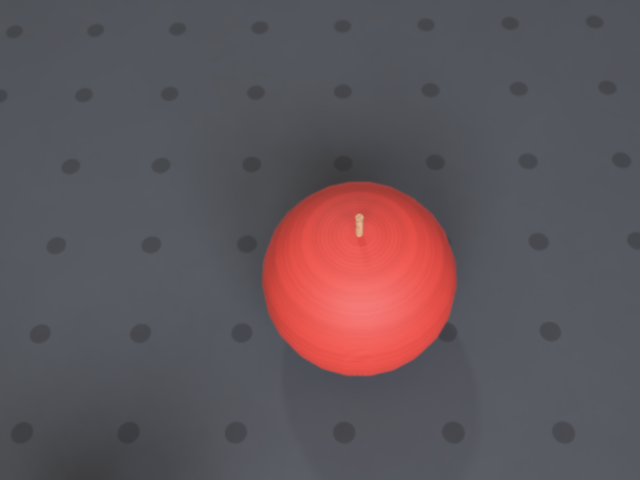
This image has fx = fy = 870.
How far into the scene is point (0, 341), counting from the camera? Give it in m. Round it. Tell me briefly.
=> The distance between the lens and point (0, 341) is 0.34 metres.
Point (191, 208) and point (306, 232): which is further from the camera? Tell me briefly.
=> From the camera's viewpoint, the farther of point (191, 208) and point (306, 232) is point (191, 208).
Point (370, 359) — depth? Give it in m. Round it. Tell me briefly.
=> Along the camera's viewing axis, point (370, 359) is 0.29 metres out.
As seen in the photo, which lies farther from the camera: point (322, 276) or point (503, 121)? Tell me briefly.
=> For point (322, 276) versus point (503, 121), the deeper object is point (503, 121).
Next, the distance between point (306, 232) and point (191, 208). Give it in m. Round it. Tell me briefly.
=> Between point (306, 232) and point (191, 208), the distance is 0.09 metres.
Need depth of point (313, 320) from the camera. Give it in m. Round it. Tell me briefly.
=> Point (313, 320) is at a depth of 0.28 metres.
